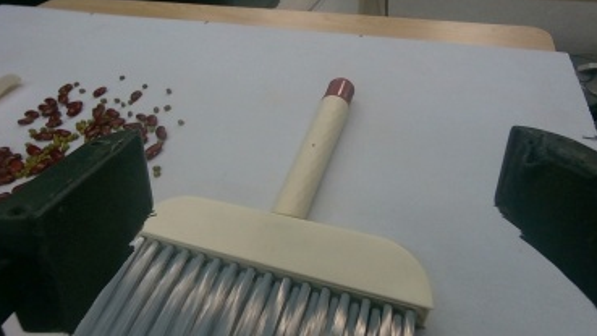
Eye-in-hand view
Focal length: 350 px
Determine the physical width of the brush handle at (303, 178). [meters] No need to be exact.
Looks like 0.02 m.
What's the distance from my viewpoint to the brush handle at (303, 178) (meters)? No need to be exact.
Estimated at 0.22 m.
